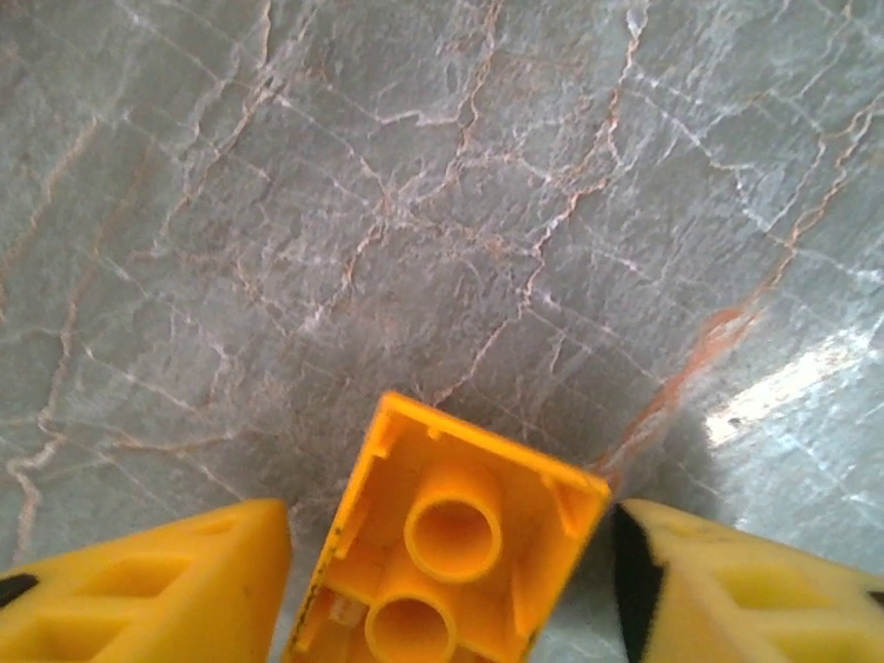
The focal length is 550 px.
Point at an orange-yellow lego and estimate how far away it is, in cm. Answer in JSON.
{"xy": [462, 528], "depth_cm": 8.2}
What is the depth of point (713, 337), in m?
0.088
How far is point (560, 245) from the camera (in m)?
0.088
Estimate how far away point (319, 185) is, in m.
0.091
